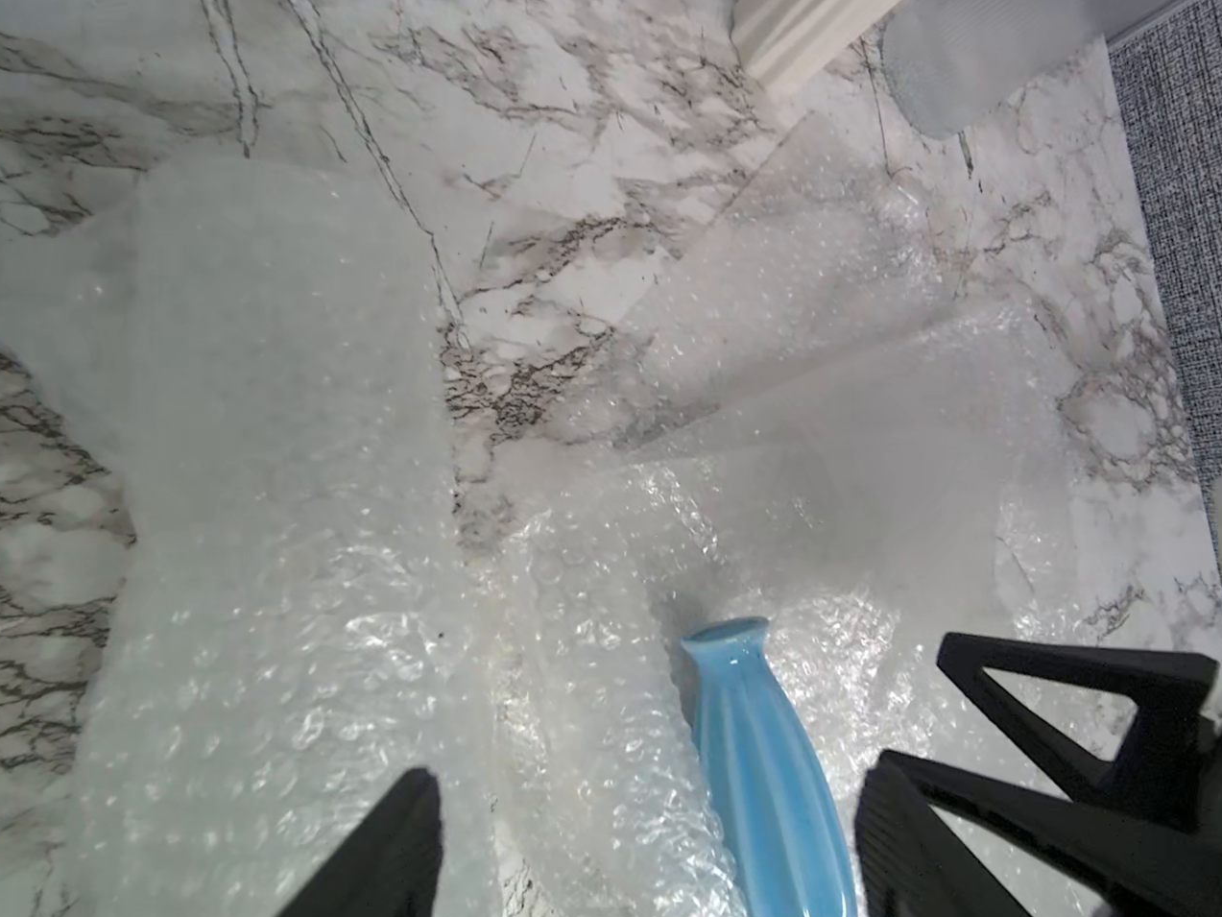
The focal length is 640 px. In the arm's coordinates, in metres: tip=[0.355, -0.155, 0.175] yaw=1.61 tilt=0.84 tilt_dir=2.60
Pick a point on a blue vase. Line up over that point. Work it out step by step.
Blue vase: at (763, 771)
Going straight down, the gripper lands at: (463, 700)
Gap right in the picture ≈ 0.117 m
Gap up in the picture ≈ -0.036 m
Picture right, in the arm's axes = (cos(yaw), sin(yaw)) = (cos(1.61), sin(1.61)) = (-0.039, 0.999)
Picture up, in the arm's axes = (-sin(yaw), cos(yaw)) = (-0.999, -0.039)
Move = gap right * picture right + gap up * picture up = 0.117 * (-0.039, 0.999) + (-0.036) * (-0.999, -0.039) = (0.031, 0.118) m
Goal = tip + move = (0.355, -0.155) + (0.031, 0.118) = (0.386, -0.037) m
Distance to move = sqrt(0.031^2 + 0.118^2) = 0.122 m
Lined up to begin with (within 0.02 m)? 0.122 >= 0.02, so no
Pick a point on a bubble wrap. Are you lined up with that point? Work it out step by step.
Bubble wrap: at (283, 683)
Going straight down, the gripper lands at: (463, 700)
Gap right in the picture ≈ -0.042 m
Gap up in the picture ≈ 0.008 m
Picture right, in the arm's axes = (cos(yaw), sin(yaw)) = (cos(1.61), sin(1.61)) = (-0.039, 0.999)
Picture up, in the arm's axes = (-sin(yaw), cos(yaw)) = (-0.999, -0.039)
Move = gap right * picture right + gap up * picture up = -0.042 * (-0.039, 0.999) + 0.008 * (-0.999, -0.039) = (-0.006, -0.042) m
Goal = tip + move = (0.355, -0.155) + (-0.006, -0.042) = (0.349, -0.197) m
Distance to move = sqrt((-0.006)^2 + (-0.042)^2) = 0.042 m
Lined up (within 0.02 m)? 0.042 >= 0.02, so no
